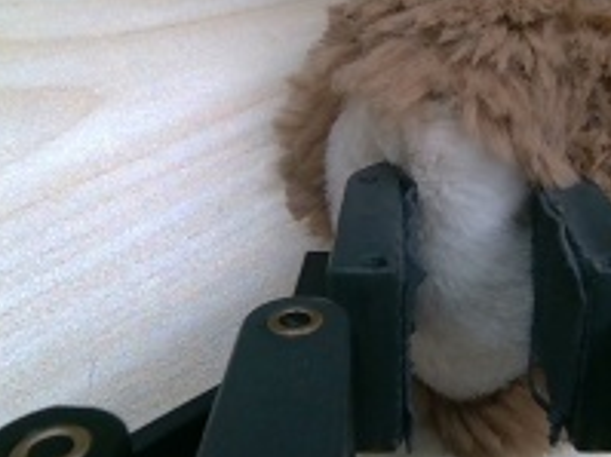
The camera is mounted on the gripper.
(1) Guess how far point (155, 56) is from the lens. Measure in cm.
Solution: The camera is separated from point (155, 56) by 14.0 centimeters.
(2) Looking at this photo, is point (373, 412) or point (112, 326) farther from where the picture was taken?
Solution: In terms of distance to the camera, between point (373, 412) and point (112, 326) the larger belongs to point (112, 326).
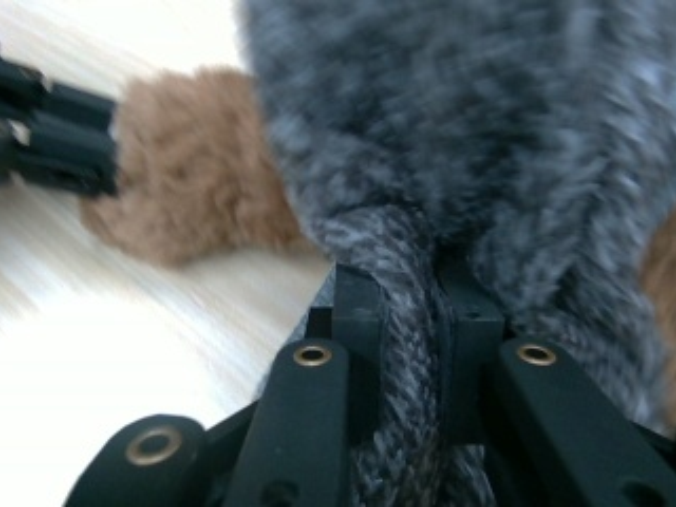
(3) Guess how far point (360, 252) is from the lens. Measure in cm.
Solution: The camera is separated from point (360, 252) by 8.7 centimeters.
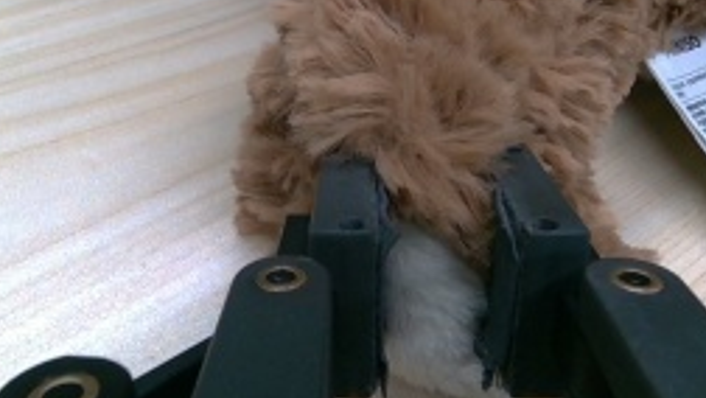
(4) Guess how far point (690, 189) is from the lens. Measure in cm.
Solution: The camera is separated from point (690, 189) by 15.3 centimeters.
